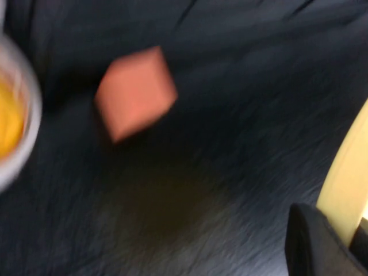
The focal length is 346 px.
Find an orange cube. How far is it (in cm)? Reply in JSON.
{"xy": [136, 92], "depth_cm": 27.2}
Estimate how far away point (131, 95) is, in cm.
27.0
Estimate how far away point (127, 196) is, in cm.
28.1
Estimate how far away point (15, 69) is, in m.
0.258
